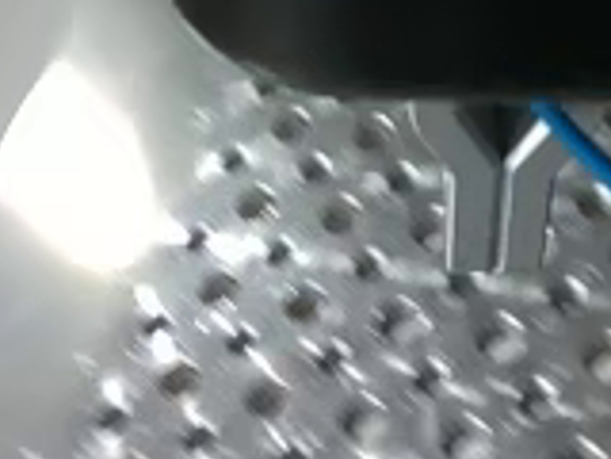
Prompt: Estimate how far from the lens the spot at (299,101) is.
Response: Its depth is about 25.2 cm.

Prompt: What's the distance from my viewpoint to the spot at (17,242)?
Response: Depth: 26.1 cm.

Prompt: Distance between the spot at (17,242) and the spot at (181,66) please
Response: Roughly 5.4 cm in a straight line.

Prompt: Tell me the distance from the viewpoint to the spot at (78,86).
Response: It's 28.0 cm away.

